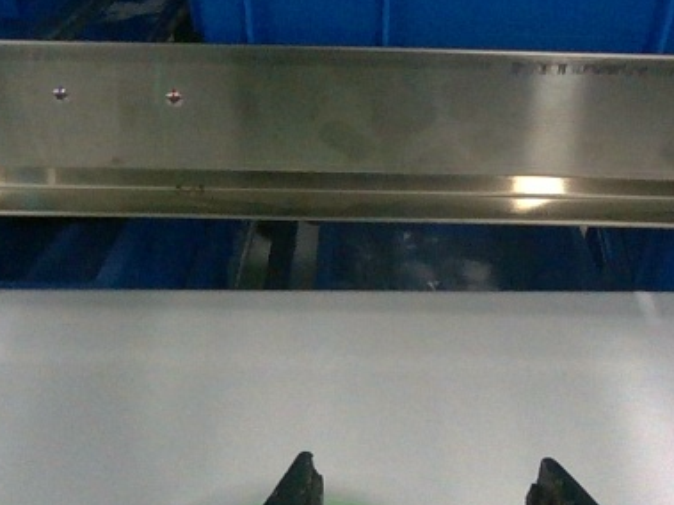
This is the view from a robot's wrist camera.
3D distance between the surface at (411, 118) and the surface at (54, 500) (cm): 27.2
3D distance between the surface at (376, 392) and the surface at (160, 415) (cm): 12.6
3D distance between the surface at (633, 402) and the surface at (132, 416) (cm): 29.6
